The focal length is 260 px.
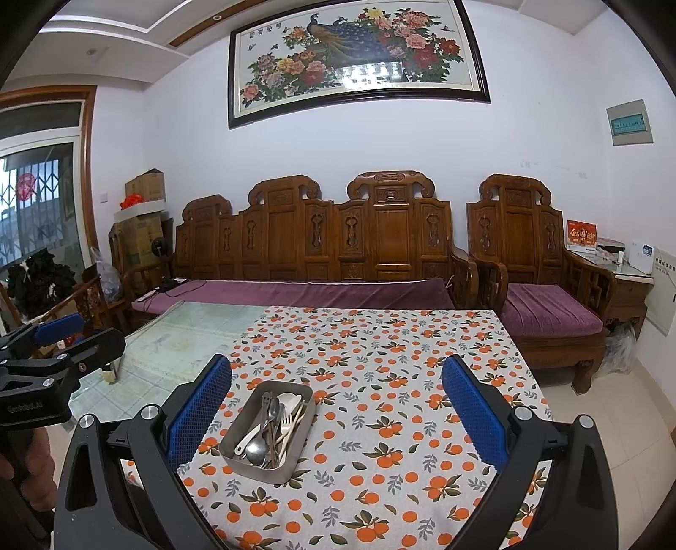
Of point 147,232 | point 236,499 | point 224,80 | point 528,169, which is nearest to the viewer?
point 236,499

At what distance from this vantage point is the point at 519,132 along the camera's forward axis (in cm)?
112.1

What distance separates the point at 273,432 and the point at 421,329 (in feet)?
1.74

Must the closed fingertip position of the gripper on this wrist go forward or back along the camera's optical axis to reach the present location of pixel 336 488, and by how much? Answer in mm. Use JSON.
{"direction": "forward", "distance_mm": 189}

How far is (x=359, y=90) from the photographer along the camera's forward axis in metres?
1.30

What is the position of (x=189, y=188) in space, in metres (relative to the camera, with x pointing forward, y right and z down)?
(1.839, -1.240, -0.819)

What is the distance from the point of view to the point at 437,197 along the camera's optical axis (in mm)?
1420

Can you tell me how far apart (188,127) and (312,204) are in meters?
1.39

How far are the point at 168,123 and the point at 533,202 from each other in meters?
2.98

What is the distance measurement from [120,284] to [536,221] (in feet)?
9.67

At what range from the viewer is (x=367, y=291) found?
4.499 feet

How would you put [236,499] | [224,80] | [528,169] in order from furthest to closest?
[224,80], [528,169], [236,499]

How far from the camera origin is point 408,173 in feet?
4.60

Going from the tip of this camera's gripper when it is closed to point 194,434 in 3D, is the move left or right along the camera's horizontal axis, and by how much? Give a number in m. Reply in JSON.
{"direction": "left", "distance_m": 0.053}

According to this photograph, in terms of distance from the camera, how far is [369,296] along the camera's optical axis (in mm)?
1313

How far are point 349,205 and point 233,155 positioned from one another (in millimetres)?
977

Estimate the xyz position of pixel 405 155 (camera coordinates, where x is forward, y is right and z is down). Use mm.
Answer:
(1392, 415, -779)

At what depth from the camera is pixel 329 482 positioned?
13.00 inches

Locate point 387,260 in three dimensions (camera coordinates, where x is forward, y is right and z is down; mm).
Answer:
(1508, 301, -145)

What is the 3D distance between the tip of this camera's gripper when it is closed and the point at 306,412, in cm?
37.2

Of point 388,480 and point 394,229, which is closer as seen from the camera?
point 388,480

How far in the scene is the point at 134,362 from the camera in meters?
0.65

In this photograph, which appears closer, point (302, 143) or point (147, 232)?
point (302, 143)

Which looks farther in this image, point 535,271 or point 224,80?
point 224,80

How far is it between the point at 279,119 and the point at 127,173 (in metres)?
1.65

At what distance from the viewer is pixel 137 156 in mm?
1806

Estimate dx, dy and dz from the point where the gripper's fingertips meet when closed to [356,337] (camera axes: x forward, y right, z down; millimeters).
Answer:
(628, 58, 116)
